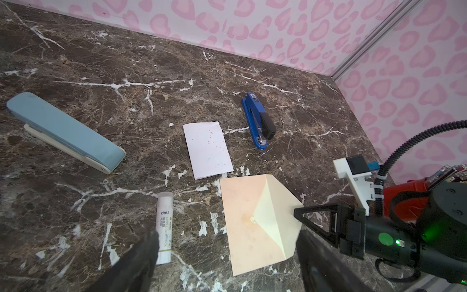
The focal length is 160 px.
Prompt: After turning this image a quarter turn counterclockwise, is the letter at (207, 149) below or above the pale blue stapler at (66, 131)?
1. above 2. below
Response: 1.

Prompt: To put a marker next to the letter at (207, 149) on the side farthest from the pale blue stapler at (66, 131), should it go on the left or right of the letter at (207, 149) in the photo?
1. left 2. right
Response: 2.

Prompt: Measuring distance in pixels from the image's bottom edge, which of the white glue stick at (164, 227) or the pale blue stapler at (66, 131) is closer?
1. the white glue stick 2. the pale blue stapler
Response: 1.

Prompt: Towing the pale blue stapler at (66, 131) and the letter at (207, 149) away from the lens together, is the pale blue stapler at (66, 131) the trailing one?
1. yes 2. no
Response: 1.

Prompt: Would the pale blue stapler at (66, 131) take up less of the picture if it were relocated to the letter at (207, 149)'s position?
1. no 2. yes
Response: 2.

